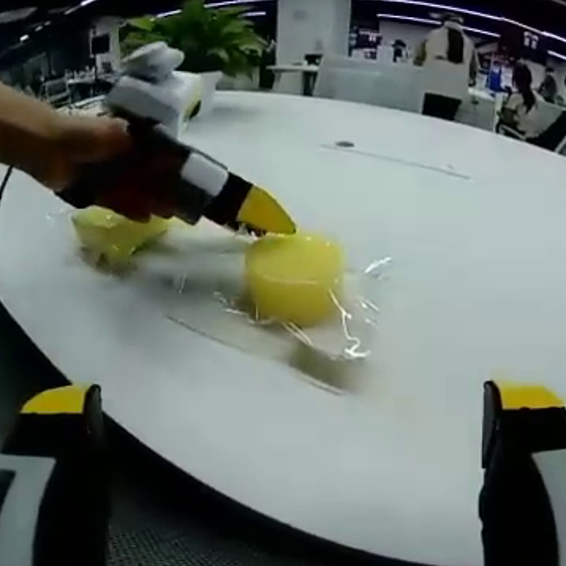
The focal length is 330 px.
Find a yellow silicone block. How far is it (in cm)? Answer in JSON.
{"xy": [293, 271], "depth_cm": 23.2}
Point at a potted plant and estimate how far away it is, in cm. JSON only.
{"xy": [218, 40], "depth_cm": 69.8}
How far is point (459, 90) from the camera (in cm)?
221.1
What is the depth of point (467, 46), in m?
2.053
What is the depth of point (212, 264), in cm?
30.0
